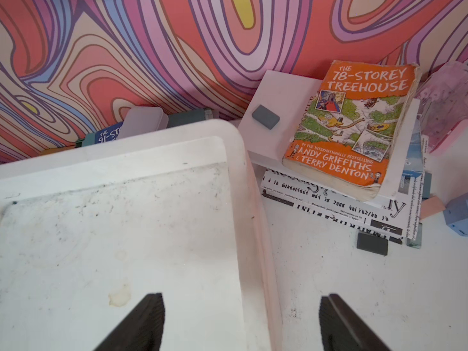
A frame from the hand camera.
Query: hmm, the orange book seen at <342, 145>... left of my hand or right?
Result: Right
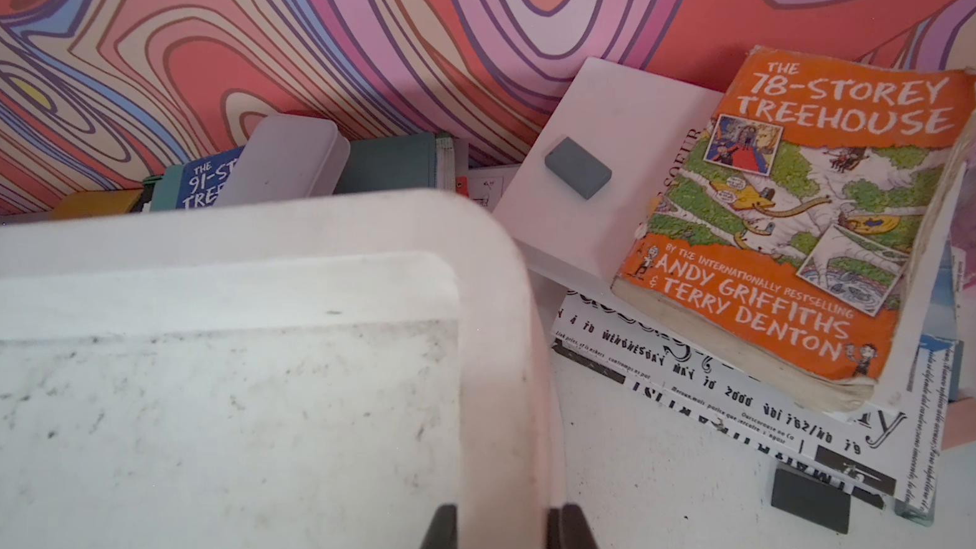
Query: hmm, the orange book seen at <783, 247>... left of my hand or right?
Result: Right
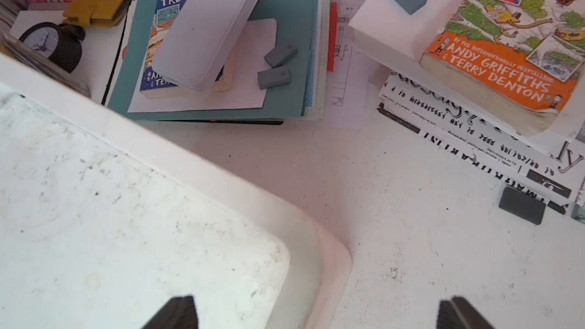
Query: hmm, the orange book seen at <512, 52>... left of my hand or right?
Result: Right
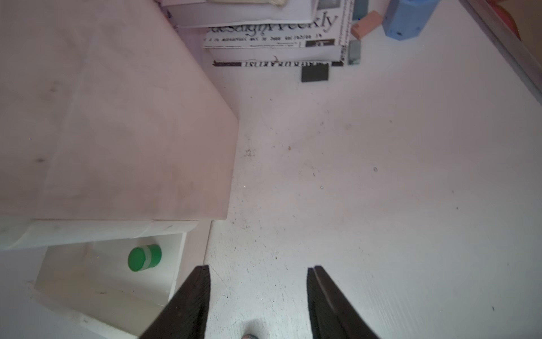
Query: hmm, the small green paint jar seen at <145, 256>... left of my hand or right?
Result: Left
